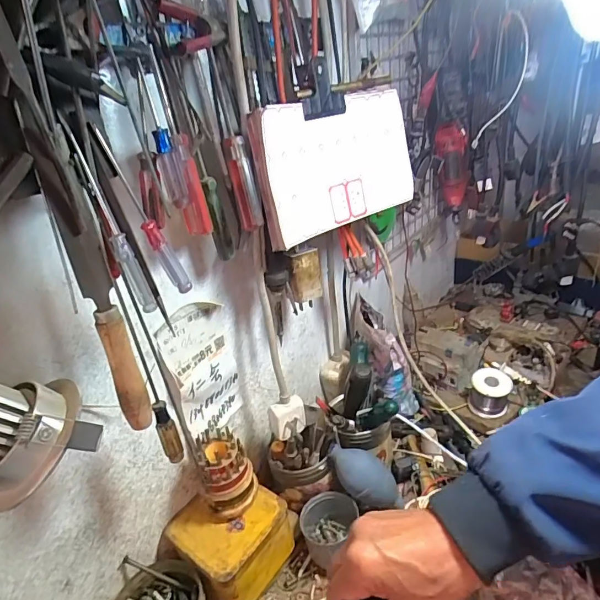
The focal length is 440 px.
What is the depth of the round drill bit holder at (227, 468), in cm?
45.8
